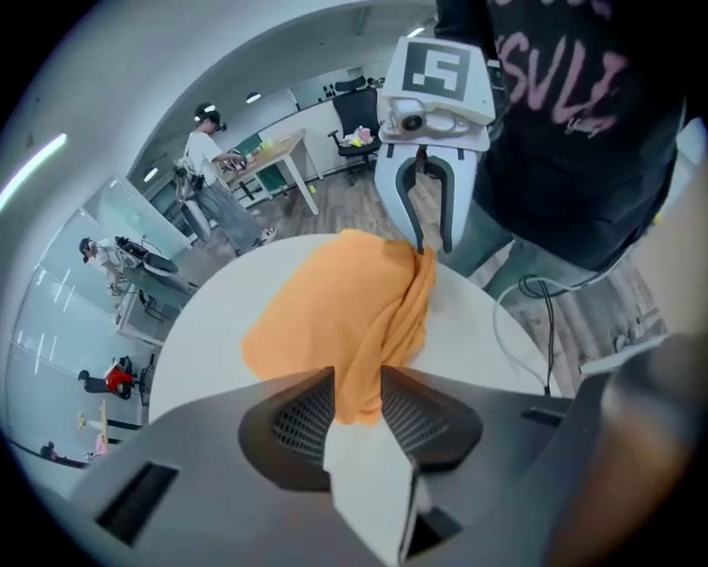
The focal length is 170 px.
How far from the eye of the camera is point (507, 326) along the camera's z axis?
0.180 meters

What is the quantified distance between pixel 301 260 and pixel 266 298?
0.106 metres

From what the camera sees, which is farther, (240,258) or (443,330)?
(240,258)

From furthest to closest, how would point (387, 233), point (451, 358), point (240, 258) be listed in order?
point (387, 233) > point (240, 258) > point (451, 358)

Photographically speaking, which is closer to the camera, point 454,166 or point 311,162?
point 454,166

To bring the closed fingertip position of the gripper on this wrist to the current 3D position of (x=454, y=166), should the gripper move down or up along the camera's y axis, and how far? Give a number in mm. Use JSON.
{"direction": "up", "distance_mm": 168}

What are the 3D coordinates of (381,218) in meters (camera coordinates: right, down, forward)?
(0.237, -0.608, 1.410)

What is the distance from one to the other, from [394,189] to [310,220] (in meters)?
1.727

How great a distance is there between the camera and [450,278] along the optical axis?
238 mm

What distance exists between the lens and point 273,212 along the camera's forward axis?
81.37 inches

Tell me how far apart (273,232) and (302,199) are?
0.647 meters

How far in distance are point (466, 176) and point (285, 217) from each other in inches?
83.94

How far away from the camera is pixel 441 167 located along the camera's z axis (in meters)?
0.130

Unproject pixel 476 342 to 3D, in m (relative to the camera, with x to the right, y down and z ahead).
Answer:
(0.160, 0.073, 0.185)

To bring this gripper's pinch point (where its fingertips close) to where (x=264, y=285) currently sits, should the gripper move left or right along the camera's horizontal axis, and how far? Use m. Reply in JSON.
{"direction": "left", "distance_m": 0.201}

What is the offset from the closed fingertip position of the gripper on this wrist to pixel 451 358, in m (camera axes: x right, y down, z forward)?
(0.116, 0.038, 0.076)

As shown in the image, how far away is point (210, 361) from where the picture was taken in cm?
28.0

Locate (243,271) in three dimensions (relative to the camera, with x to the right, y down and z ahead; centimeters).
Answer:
(-28.1, -3.9, 37.9)

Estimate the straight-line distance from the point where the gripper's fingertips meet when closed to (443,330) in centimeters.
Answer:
14.7

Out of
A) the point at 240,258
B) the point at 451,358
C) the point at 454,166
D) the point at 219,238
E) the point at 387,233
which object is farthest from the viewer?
the point at 219,238

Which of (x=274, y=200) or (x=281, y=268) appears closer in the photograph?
(x=281, y=268)

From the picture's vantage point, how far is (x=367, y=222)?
1.432 meters

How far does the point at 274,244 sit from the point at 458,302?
0.410m

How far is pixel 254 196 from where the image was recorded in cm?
241.1

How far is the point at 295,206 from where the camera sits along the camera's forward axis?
6.406 feet

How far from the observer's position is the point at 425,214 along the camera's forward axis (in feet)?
4.194

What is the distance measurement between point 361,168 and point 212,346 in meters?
2.512
